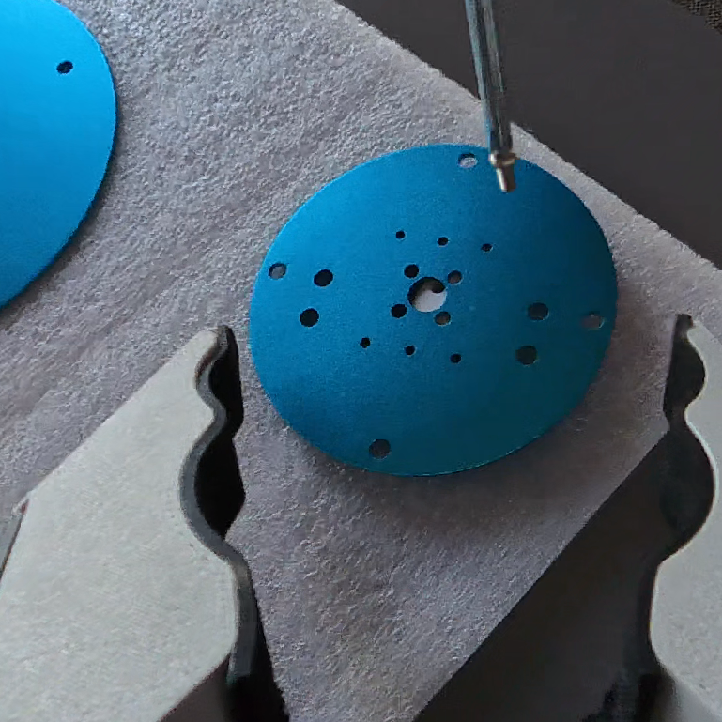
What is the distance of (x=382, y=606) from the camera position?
147 millimetres

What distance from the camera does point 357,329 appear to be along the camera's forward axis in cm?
16.2

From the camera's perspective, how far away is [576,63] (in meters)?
0.190

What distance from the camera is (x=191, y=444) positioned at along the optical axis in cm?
10.3

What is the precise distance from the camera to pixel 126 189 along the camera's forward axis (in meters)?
0.199
